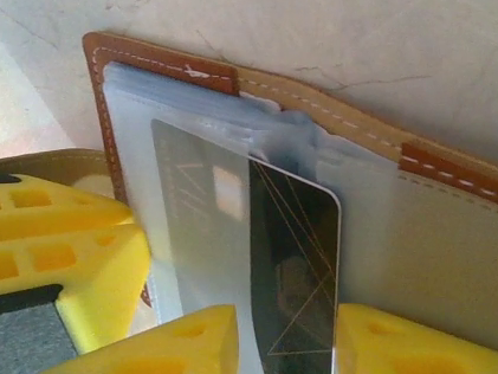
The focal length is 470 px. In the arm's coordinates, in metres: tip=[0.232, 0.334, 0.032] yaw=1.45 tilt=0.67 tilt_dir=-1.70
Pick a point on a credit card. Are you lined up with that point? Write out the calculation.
Credit card: at (296, 307)
Spot straight below the gripper: (311, 303)
Offset right in the image ≈ -0.004 m
Offset up in the image ≈ -0.003 m
Image right, in the arm's axes = (cos(yaw), sin(yaw)) = (cos(1.45), sin(1.45)) = (0.121, 0.993)
Image up, in the arm's axes = (-sin(yaw), cos(yaw)) = (-0.993, 0.121)
Move = offset right × image right + offset up × image up = -0.004 × (0.121, 0.993) + (-0.003) × (-0.993, 0.121) = (0.002, -0.004) m
Target = tip + move = (0.232, 0.334) + (0.002, -0.004) = (0.234, 0.330) m
Length of the move = √(0.002² + (-0.004)²) = 0.004 m
Lined up (within 0.02 m)? 0.004 < 0.02, so yes
